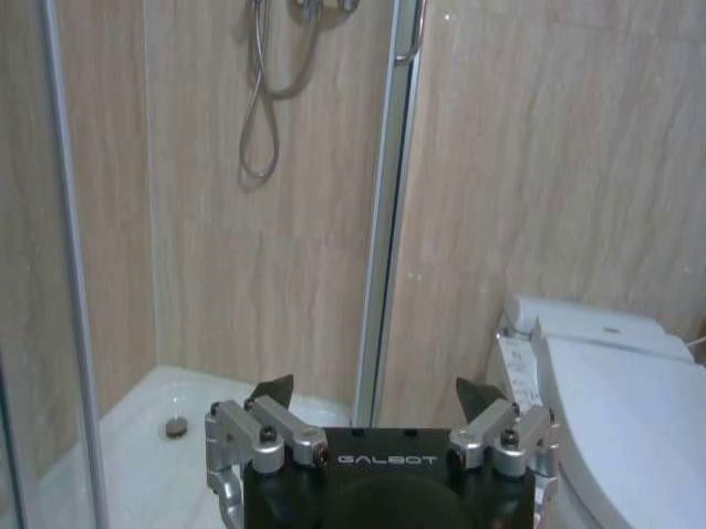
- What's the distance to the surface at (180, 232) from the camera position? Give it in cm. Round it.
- 131 centimetres.
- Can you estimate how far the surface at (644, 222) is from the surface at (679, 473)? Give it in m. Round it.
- 0.67 metres.
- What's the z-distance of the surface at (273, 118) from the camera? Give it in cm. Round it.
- 120 centimetres.
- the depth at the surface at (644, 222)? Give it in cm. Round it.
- 115 centimetres.
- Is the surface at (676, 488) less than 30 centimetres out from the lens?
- No.
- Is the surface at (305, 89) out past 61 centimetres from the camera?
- Yes.
